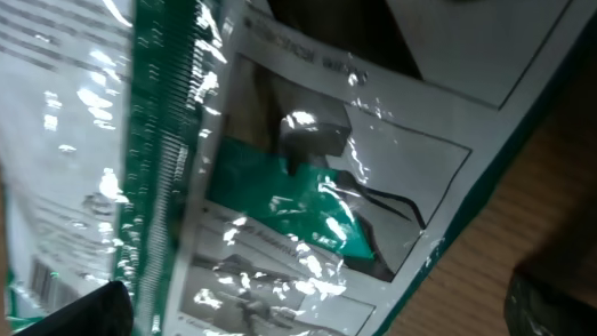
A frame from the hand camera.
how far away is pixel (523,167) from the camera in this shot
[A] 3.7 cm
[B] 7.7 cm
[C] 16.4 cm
B
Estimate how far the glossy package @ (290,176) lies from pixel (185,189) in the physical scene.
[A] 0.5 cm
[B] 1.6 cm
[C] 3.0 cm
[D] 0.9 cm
C
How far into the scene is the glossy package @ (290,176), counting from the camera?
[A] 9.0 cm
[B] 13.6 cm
A
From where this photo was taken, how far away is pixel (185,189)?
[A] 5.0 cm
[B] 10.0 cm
B
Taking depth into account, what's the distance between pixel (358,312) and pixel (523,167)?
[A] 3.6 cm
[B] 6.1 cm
B
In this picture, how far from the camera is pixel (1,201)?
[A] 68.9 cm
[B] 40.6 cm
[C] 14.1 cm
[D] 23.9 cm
C
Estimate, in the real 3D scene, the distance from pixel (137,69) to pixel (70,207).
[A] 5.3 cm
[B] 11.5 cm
A
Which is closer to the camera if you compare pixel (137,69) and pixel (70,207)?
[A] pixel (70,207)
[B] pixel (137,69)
B
